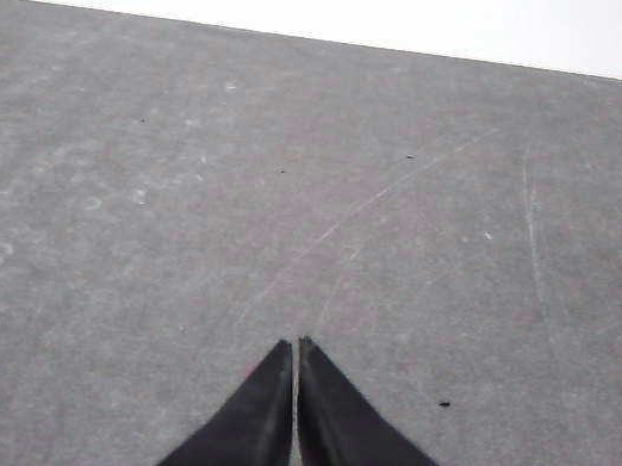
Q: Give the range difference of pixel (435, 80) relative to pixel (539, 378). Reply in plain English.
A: Pixel (435, 80) sits 34.2 cm further back.
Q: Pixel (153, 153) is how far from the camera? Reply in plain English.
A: Pixel (153, 153) sits about 40.7 cm away.
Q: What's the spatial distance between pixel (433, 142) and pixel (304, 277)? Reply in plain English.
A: I get 22.8 cm.
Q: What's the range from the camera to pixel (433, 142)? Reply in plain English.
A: I'd say 48.2 cm.
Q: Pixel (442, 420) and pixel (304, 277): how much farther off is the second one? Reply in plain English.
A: About 6.7 cm.
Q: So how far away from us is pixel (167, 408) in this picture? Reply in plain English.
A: About 23.3 cm from the camera.
